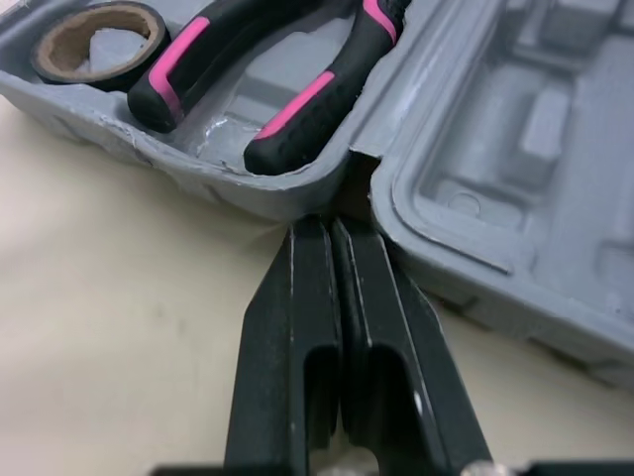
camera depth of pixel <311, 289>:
6cm
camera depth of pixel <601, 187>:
9cm
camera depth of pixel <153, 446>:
8cm
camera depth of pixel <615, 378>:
8cm
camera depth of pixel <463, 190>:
10cm
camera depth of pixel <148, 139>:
9cm
